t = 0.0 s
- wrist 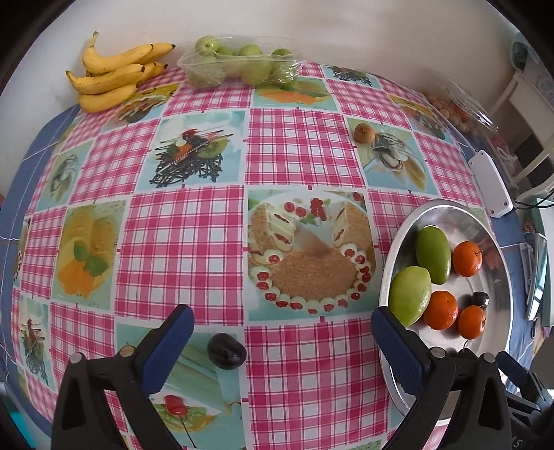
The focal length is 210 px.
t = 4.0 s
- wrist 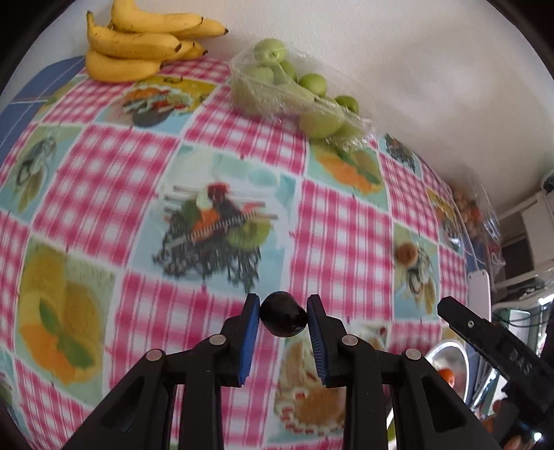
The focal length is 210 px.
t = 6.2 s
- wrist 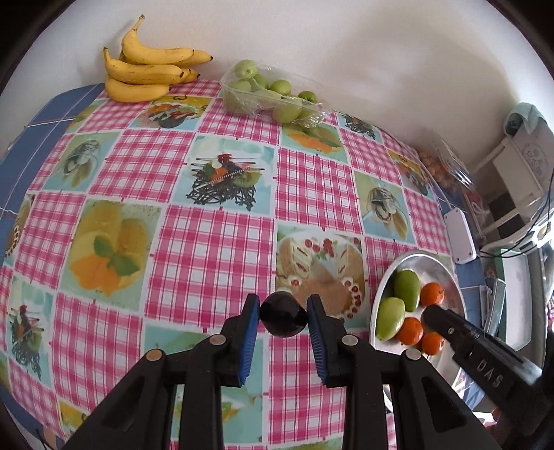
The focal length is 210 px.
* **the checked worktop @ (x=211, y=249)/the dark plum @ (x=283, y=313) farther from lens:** the checked worktop
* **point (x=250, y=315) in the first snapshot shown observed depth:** 15.6cm
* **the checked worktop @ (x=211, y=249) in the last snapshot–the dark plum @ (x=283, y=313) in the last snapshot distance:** 12.5cm
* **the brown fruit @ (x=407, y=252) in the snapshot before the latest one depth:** 20.5cm
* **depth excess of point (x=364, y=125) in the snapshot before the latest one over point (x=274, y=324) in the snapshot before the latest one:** 8.2cm
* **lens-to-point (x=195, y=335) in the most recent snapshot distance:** 17.0cm
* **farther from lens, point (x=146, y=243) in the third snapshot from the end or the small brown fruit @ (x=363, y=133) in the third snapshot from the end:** the small brown fruit @ (x=363, y=133) in the third snapshot from the end
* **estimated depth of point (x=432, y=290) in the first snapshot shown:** 17.2cm
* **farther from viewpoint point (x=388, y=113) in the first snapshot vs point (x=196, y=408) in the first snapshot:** point (x=388, y=113) in the first snapshot
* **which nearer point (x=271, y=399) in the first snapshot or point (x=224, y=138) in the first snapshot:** point (x=271, y=399) in the first snapshot
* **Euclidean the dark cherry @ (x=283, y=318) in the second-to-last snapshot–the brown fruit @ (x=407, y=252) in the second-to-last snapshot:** 17.2cm
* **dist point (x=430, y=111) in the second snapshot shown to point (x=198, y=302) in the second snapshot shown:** 44.9cm
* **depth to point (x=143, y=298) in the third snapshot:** 16.7cm
